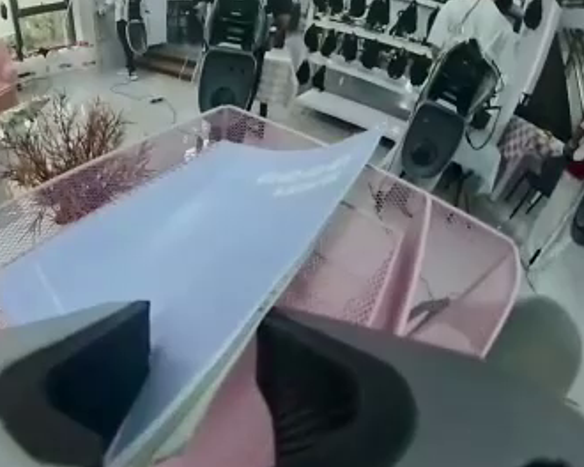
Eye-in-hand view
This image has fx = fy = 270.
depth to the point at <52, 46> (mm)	2229
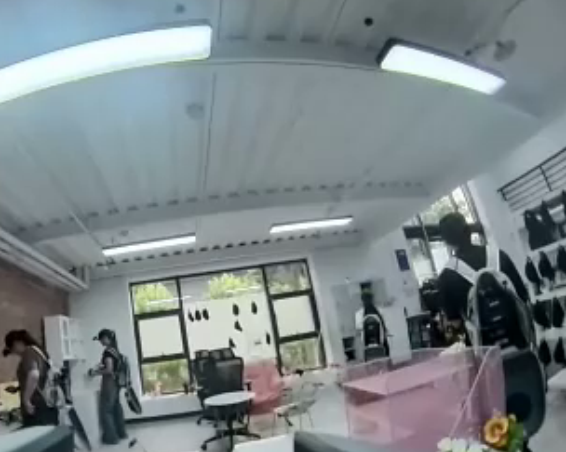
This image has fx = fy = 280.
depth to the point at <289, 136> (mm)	2729
